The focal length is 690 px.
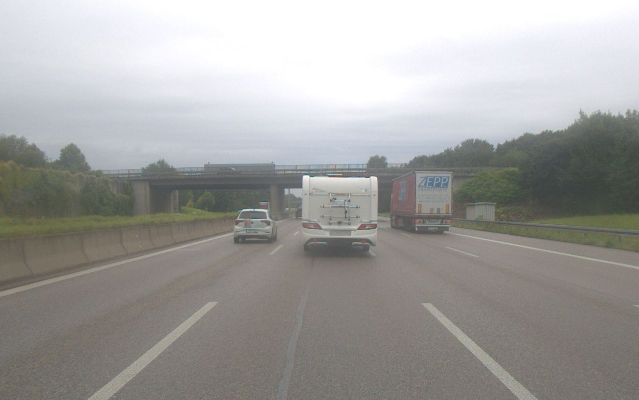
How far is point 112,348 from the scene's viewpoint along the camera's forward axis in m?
7.58

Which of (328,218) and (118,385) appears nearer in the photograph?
(118,385)

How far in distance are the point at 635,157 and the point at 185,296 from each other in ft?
209

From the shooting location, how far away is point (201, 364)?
22.5ft

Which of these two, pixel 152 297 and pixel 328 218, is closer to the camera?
pixel 152 297

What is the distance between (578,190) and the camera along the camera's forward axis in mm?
77307

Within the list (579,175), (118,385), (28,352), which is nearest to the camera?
(118,385)

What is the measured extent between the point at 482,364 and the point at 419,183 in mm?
38077

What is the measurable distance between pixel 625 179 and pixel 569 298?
59.4 meters

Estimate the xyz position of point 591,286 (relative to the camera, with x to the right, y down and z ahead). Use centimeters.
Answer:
(548, 166, 1383)

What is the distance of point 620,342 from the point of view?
26.3 feet

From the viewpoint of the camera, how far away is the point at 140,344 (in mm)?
7827

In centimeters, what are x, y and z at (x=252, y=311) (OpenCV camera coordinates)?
(-100, 158, 1040)

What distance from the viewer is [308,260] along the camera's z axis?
68.6 feet

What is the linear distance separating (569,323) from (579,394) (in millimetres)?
4090

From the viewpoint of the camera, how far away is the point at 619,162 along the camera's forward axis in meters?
73.9

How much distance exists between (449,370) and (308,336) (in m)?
2.17

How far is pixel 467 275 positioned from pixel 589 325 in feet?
23.6

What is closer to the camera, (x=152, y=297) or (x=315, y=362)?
(x=315, y=362)

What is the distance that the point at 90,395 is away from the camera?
5.67m

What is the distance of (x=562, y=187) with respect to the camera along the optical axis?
7893 cm

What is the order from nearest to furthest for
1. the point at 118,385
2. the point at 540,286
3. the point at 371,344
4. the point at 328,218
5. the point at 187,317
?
the point at 118,385 < the point at 371,344 < the point at 187,317 < the point at 540,286 < the point at 328,218

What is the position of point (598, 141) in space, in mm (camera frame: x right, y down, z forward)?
(30693, -6156, 75355)
